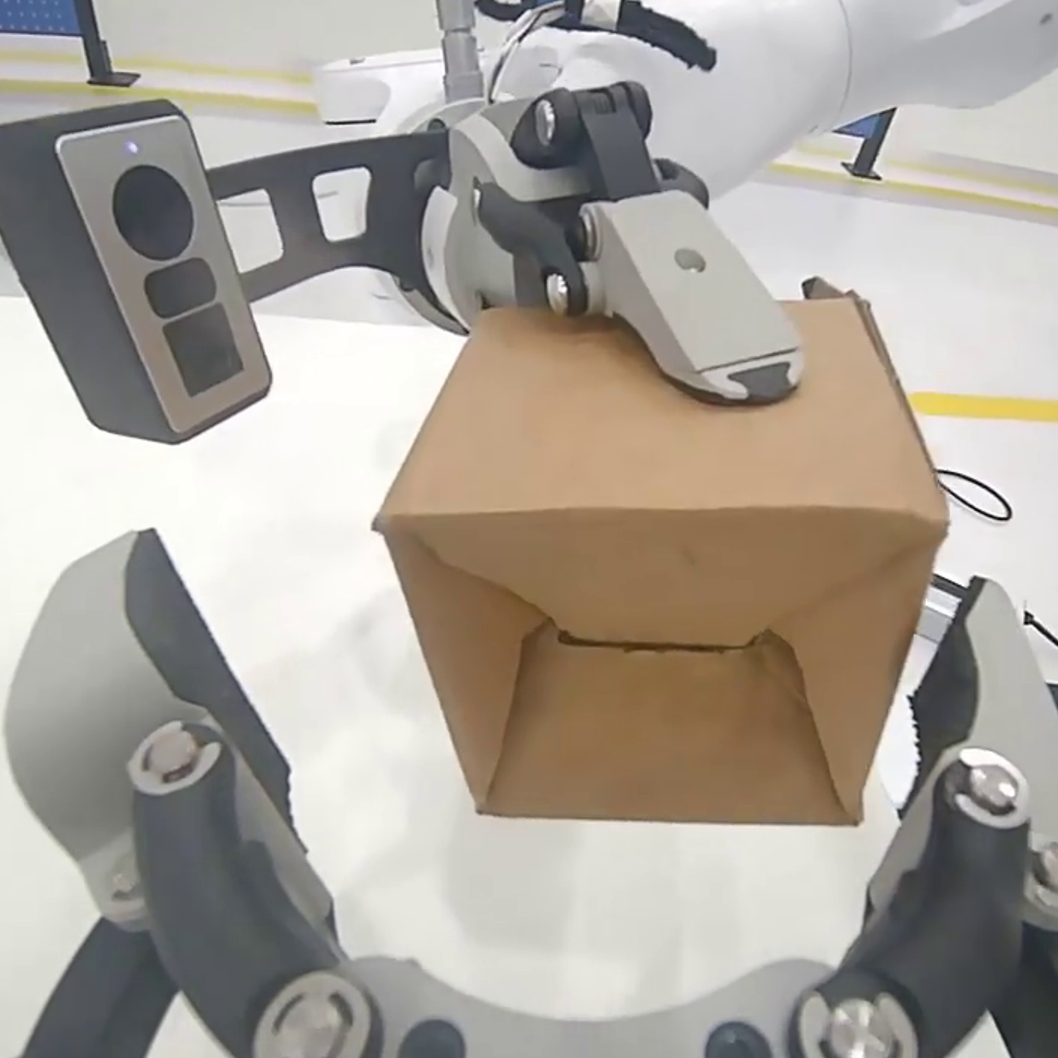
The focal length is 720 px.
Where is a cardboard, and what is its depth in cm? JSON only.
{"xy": [668, 601], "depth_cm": 11.9}
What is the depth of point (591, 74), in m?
0.230
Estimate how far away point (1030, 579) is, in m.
1.422
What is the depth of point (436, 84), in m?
0.238
